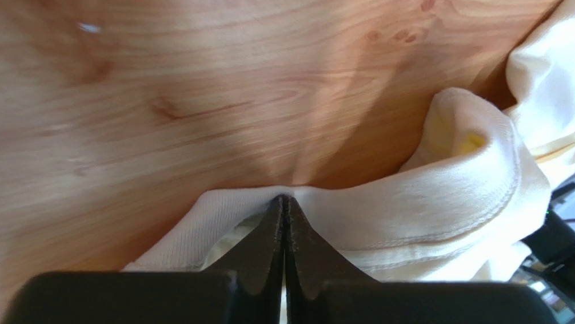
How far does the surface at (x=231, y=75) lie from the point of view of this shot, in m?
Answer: 0.090 metres, roughly.
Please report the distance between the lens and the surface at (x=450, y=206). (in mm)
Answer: Approximately 138 millimetres.
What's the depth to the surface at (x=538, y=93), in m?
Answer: Its depth is about 0.164 metres.
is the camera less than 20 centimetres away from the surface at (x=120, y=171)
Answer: Yes.
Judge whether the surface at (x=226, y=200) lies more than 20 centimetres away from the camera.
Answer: No.
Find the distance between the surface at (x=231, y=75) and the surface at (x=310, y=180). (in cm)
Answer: Around 7.2 centimetres, point to point.
